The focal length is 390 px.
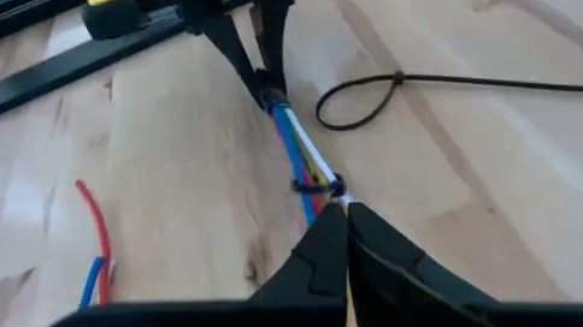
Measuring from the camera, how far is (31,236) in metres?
0.287

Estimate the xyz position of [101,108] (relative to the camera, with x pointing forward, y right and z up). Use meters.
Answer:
(0.358, -0.170, 0.050)

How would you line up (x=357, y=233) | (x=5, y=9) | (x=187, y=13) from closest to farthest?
(x=357, y=233) < (x=187, y=13) < (x=5, y=9)

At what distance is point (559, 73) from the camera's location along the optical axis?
23.3 cm

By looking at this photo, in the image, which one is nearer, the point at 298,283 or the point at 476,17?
the point at 298,283

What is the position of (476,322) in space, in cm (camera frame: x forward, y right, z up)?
(4.1, 2.0, -1.7)

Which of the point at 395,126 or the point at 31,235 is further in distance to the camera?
the point at 31,235

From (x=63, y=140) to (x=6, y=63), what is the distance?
0.207 metres

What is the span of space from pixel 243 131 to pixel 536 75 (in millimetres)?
201

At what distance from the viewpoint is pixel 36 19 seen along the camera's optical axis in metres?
0.517

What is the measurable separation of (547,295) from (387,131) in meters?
0.125

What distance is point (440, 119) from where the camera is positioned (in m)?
0.241

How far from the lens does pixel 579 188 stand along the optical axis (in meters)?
0.190

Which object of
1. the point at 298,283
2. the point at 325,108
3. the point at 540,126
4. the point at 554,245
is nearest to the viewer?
the point at 298,283

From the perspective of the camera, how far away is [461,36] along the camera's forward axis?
10.94 inches

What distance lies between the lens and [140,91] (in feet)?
1.168

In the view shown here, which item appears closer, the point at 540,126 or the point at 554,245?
the point at 554,245

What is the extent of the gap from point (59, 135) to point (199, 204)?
0.586 feet

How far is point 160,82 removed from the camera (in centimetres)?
35.6

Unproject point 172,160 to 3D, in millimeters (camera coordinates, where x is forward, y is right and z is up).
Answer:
(291, -86, 2)

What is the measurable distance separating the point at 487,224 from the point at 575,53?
140 millimetres

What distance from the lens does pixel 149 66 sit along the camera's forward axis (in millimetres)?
376

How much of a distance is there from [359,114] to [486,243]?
0.116 meters
